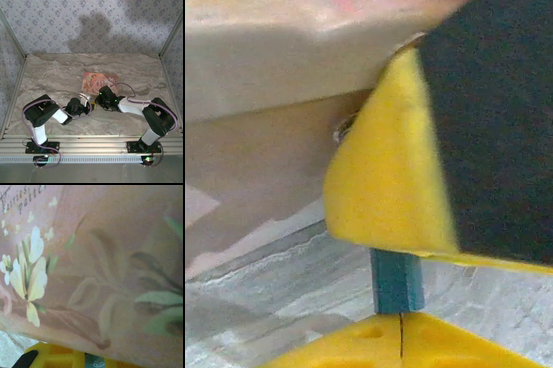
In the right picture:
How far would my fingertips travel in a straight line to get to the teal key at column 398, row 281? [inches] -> 0.5 in
